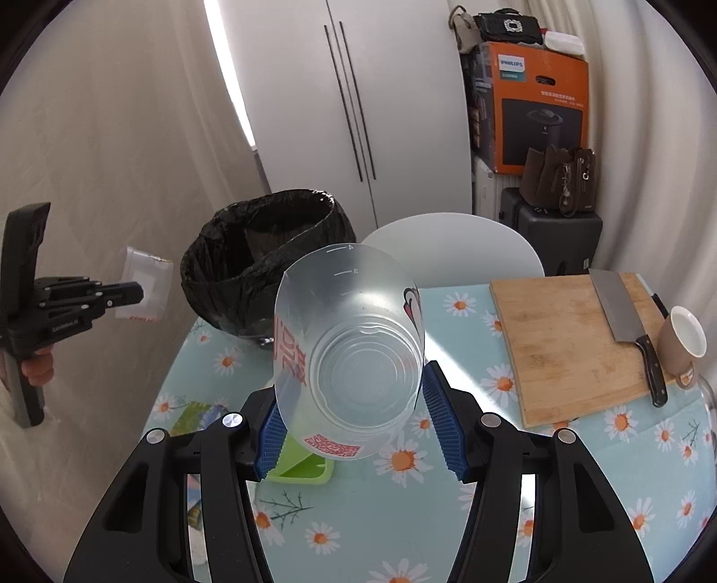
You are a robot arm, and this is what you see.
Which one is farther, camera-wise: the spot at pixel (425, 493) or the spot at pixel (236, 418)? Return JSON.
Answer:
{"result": "spot at pixel (425, 493)"}
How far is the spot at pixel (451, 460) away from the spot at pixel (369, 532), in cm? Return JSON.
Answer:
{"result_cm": 24.4}
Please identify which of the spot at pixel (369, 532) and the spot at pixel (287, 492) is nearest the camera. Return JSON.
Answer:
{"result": "spot at pixel (369, 532)"}
